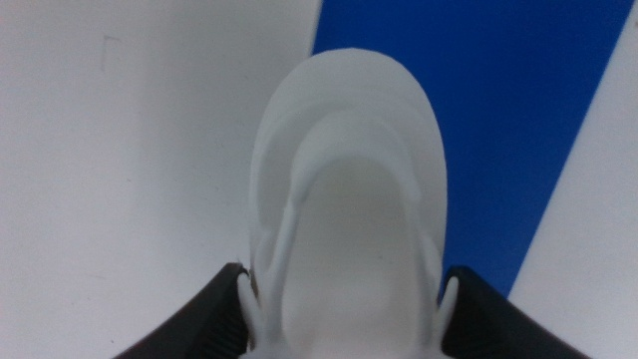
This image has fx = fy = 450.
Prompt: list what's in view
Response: A rounded white object, two dark gripper fingers, and a pale surface with a blue area.

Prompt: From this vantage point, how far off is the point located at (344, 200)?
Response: 158 mm

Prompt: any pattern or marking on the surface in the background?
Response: Yes, a wide solid blue band runs diagonally across the pale surface.

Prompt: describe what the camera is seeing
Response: A blurry close-up of a rounded white object between dark gripper fingers, with a pale and blue surface behind it.

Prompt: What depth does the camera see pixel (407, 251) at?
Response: 160 mm

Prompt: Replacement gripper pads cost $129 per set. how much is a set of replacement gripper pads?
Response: $129 per set

